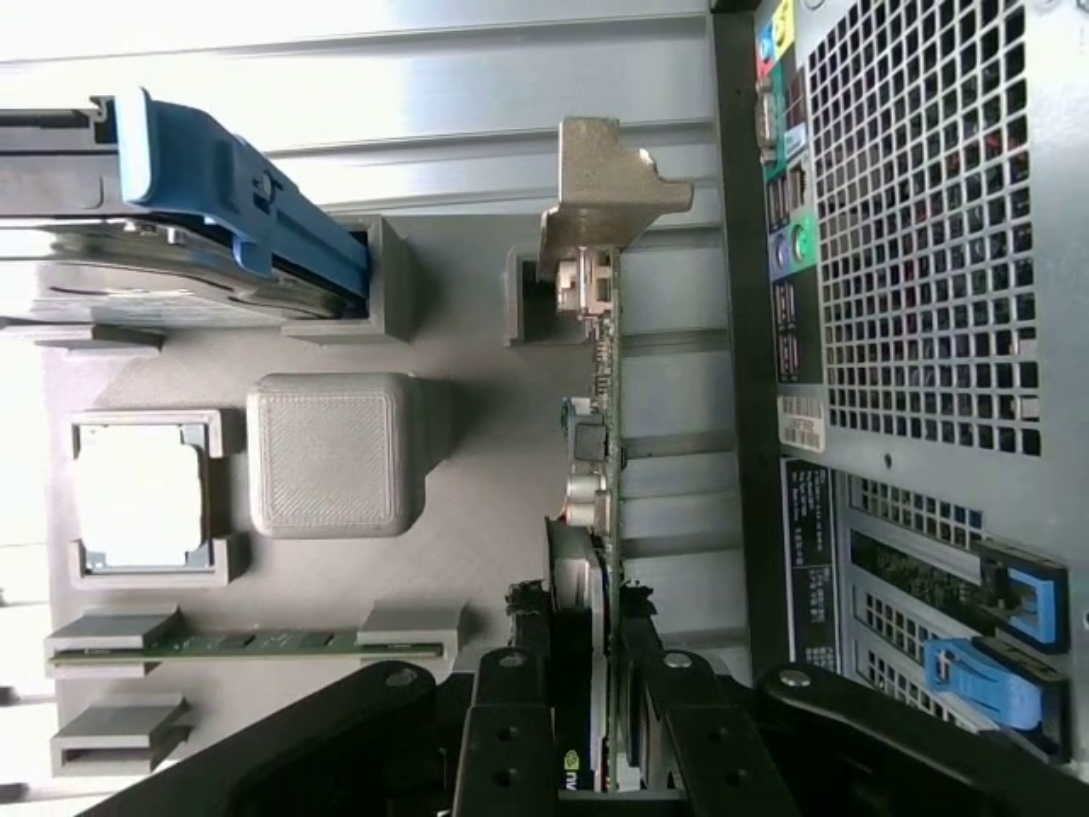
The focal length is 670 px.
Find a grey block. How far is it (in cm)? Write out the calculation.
Location: (342, 477)
Opposite edges: (347, 375), (350, 537)
Span in the image = √((350 - 347)² + (537 - 375)²) = 162 px
True span ≈ 2.8 cm
Depth = focal length × true span / span in the image = 670 × 2.8 / 162 = 11.6 cm
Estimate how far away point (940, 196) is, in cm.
14.4
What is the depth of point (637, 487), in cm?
26.3
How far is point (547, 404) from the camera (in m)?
0.256
